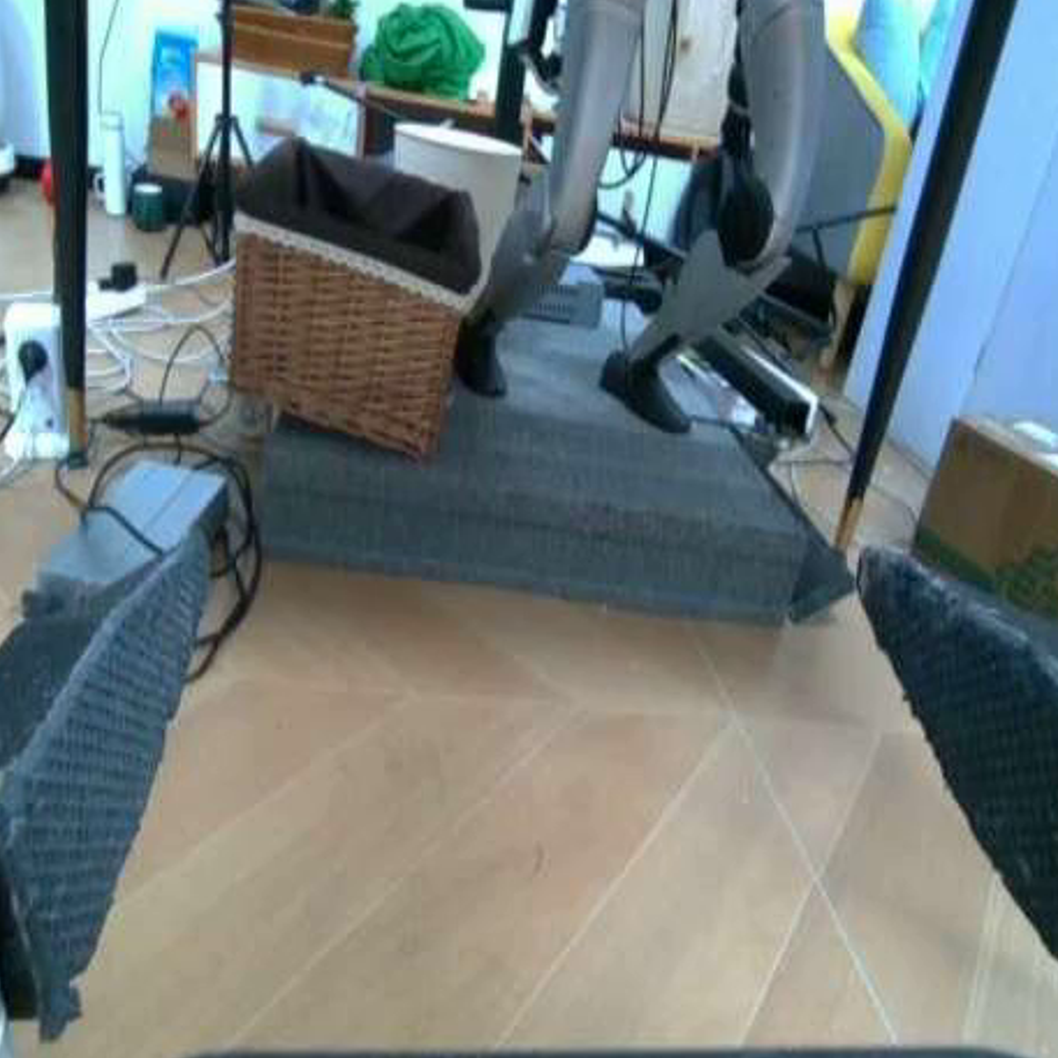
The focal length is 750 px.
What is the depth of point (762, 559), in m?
1.059
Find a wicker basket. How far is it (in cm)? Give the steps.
Location: (343, 341)
Endpoints: (236, 304), (451, 377)
Size in the image = √((451 - 236)² + (377 - 304)²) = 227 px
Real size ≈ 28.9 cm
Depth = focal length · real size / size in the image = 750 · 28.9 / 227 = 95.5 cm
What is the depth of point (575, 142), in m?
1.032
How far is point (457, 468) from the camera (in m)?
1.044
